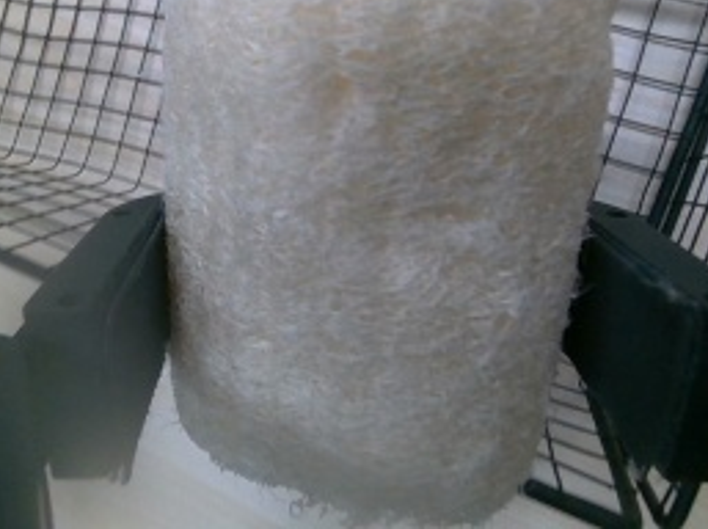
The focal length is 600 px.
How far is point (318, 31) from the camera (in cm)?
6.1
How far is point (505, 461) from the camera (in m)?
0.08
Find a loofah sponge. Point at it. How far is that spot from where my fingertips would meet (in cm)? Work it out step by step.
Where the fingertips would meet: pixel (355, 232), depth: about 11.2 cm
Loofah sponge: pixel (392, 4), depth: about 5.9 cm
Forward = object depth - fingertip depth = 5.9 - 11.2 = -5.3 cm
Right of the fingertips: about 0.0 cm
Down from the fingertips: about -2.6 cm
Straight-line distance = sqrt(forward^2 + right^2 + down^2) = sqrt((-5.3)^2 + 0.0^2 + (-2.6)^2) = 5.9 cm
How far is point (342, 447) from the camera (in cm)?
7.7
